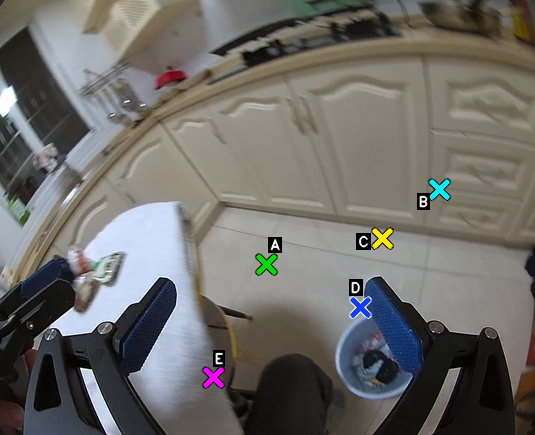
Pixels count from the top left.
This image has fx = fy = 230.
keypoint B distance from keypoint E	0.810 m
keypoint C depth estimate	0.921 m
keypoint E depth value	0.183 m
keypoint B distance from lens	0.607 m
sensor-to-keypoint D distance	0.778 m
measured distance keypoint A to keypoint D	0.502 m
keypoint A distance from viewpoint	1.105 m
